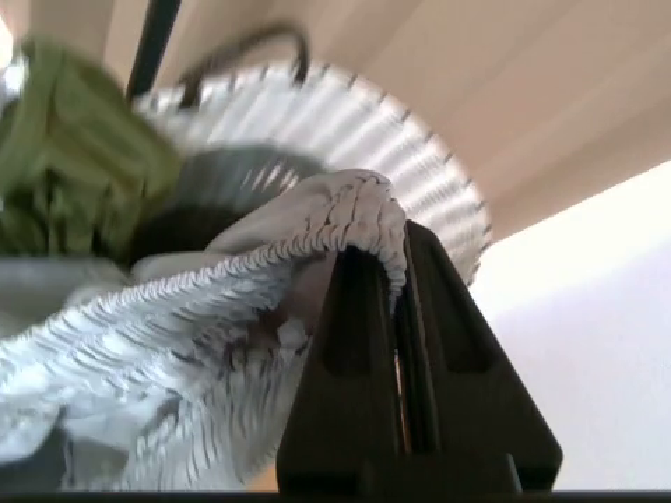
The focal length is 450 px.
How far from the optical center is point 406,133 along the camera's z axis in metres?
0.544

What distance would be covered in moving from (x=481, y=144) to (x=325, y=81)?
0.416 meters

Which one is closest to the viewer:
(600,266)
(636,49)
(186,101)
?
(186,101)

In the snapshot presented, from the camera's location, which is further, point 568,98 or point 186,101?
point 568,98

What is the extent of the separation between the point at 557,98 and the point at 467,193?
0.254 metres

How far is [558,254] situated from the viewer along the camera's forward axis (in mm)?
823

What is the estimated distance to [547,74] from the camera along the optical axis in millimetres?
652

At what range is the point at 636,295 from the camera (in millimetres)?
684

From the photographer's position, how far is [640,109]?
0.650m

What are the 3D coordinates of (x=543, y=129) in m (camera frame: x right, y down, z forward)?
(0.337, -0.198, 0.727)

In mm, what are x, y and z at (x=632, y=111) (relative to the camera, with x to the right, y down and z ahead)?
(440, -208, 656)

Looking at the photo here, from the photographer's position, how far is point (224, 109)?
0.422 meters

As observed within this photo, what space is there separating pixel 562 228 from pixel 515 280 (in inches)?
5.26

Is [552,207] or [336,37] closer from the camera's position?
[336,37]

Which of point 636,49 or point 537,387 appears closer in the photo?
point 636,49

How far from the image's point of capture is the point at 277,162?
0.577 m

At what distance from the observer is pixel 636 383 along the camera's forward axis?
0.646 m

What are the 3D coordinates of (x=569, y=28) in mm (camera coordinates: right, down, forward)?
(311, -296, 592)

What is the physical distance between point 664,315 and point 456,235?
1.153 feet

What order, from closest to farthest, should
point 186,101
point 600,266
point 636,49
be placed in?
1. point 186,101
2. point 636,49
3. point 600,266

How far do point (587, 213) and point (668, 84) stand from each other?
0.247 metres

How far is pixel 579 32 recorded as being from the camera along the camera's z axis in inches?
23.32

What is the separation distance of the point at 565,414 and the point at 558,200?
37.3cm
